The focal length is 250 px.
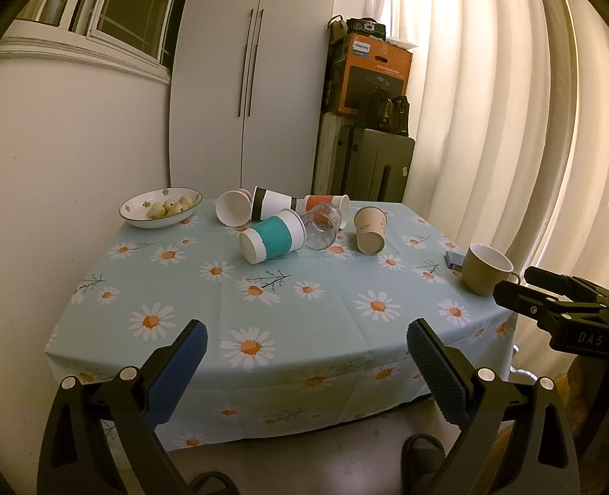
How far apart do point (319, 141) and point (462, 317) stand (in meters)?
1.562

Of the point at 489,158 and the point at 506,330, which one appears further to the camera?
the point at 489,158

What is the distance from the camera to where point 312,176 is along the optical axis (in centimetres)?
174.5

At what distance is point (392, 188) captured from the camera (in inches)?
52.81

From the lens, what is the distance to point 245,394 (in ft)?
0.823

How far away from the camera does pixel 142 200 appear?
1.763 ft

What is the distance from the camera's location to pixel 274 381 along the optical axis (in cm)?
25.0

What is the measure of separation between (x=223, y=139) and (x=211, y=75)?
0.456 m

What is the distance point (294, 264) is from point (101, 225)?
2.673 ft

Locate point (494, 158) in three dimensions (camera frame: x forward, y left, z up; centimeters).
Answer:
(77.6, -79.1, 37.9)

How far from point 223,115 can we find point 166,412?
5.494 ft

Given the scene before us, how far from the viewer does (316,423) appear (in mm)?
352

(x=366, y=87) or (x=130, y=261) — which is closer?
(x=130, y=261)

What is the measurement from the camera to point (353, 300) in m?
0.346

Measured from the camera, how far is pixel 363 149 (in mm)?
1195

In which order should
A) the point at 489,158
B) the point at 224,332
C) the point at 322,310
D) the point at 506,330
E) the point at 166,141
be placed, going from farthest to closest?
the point at 166,141 → the point at 489,158 → the point at 506,330 → the point at 322,310 → the point at 224,332

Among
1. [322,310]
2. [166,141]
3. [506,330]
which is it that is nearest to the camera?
[322,310]

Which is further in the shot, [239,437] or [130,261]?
[130,261]

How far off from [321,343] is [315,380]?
49 mm

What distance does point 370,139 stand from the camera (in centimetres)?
117.0

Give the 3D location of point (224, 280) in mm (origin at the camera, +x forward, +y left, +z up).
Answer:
(353, 117, -48)

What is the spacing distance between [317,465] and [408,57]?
194.0 centimetres

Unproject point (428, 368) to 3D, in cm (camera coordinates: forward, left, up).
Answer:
(8.4, -5.0, -4.9)
